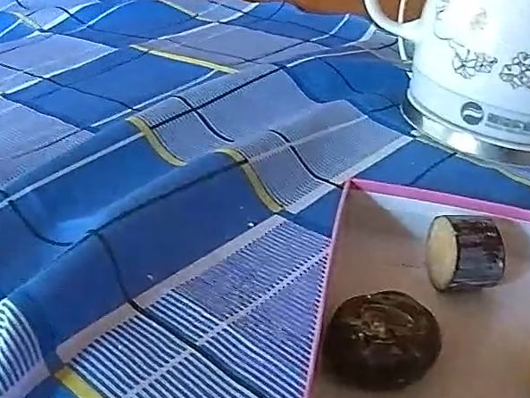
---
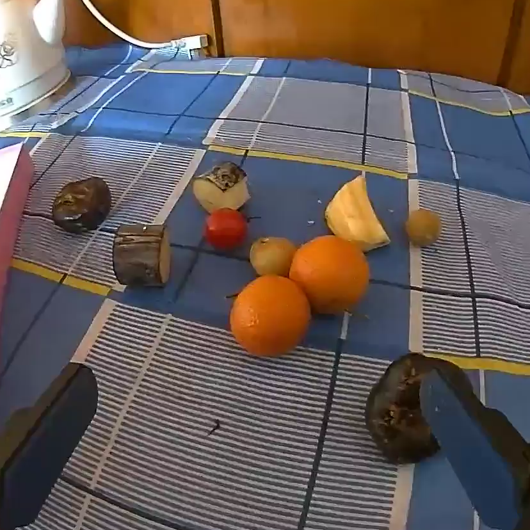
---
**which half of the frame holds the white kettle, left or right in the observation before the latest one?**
right

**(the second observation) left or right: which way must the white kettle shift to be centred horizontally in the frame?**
right

